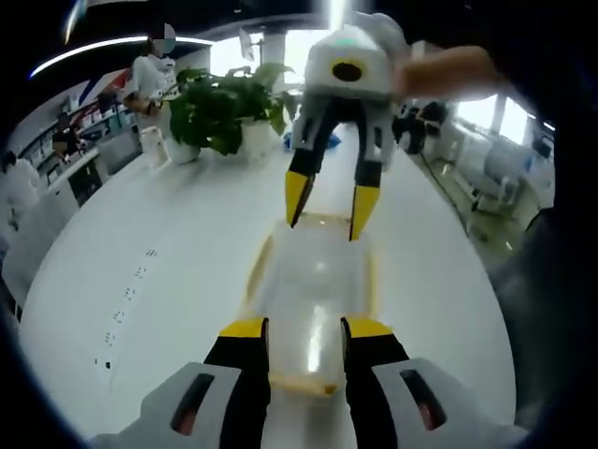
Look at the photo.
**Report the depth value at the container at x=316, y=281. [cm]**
24.9

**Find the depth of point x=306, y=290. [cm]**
23.8

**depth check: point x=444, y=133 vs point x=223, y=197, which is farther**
point x=444, y=133

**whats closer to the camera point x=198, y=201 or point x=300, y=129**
point x=300, y=129

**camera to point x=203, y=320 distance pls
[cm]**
19.5

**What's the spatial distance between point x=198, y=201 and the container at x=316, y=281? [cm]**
29.6

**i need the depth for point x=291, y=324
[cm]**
20.3

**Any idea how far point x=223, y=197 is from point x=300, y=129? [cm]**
26.9

